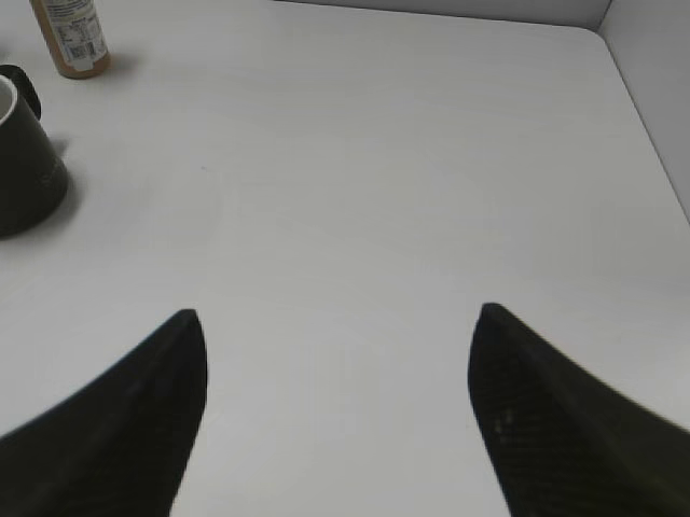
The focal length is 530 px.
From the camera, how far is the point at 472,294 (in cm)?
38.4

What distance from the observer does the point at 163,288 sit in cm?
37.3

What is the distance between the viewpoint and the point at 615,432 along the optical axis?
0.237 ft

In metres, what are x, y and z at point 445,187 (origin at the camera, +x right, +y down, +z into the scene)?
(0.084, -0.043, 0.450)

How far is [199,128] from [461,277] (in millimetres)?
267

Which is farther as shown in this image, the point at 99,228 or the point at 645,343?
the point at 99,228

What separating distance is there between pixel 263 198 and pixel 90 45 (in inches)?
9.18

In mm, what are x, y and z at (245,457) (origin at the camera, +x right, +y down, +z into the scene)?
(-59, 126, 306)

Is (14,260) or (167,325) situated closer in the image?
(167,325)

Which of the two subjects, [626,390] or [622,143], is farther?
[622,143]

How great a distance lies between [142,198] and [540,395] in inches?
15.43

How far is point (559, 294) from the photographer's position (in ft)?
1.274

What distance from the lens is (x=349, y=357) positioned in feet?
1.143

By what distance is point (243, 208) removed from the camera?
1.385ft

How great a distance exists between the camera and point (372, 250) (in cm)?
40.4

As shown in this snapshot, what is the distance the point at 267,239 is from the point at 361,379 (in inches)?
5.17

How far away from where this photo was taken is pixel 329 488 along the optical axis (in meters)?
0.298

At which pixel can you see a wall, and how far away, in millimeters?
(658, 97), 503 millimeters
